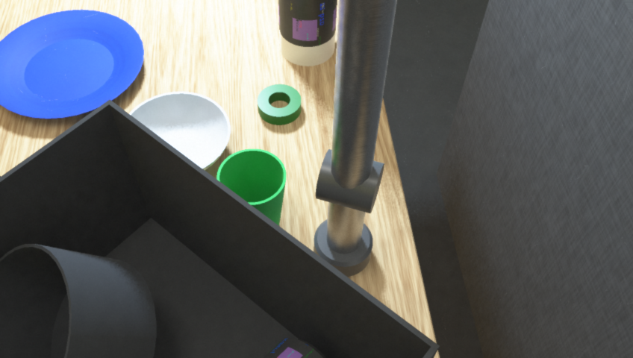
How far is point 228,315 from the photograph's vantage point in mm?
733

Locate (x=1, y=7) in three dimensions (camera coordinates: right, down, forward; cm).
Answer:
(-52.6, -28.7, 104.4)

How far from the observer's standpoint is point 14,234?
62.6cm

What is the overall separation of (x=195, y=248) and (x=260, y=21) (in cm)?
44.5

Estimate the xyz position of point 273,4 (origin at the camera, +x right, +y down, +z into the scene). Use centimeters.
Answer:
(-7.3, -29.6, 106.1)

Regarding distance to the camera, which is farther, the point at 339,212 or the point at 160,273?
the point at 160,273

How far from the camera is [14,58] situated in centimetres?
96.0

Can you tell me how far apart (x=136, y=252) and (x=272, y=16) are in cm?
47.5

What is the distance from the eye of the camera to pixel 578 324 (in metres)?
1.065

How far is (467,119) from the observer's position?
61.94 inches

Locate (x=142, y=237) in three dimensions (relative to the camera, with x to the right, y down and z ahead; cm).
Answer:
(-22.0, 7.4, 79.1)

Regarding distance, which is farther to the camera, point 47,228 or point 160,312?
point 160,312

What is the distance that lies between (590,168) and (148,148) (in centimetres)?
70.0

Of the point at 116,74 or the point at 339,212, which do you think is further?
the point at 116,74

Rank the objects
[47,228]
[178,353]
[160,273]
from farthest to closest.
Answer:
[160,273] → [178,353] → [47,228]

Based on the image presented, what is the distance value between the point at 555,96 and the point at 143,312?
0.810 meters

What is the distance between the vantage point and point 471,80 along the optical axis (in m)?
1.524

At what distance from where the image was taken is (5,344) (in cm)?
64.1

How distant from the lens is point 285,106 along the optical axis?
92.9cm

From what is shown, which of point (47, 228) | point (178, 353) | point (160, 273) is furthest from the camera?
point (160, 273)

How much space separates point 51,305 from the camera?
679 millimetres

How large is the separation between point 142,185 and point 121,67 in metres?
0.295

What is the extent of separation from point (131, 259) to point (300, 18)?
0.410 m
